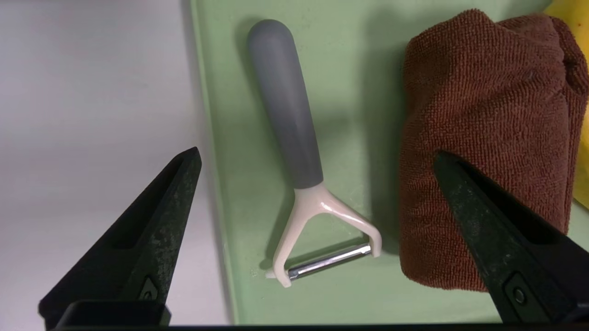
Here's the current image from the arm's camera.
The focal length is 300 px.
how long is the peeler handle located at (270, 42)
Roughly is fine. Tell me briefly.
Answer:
Looks like 3 inches.
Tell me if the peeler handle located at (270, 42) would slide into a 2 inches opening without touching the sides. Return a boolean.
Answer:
True
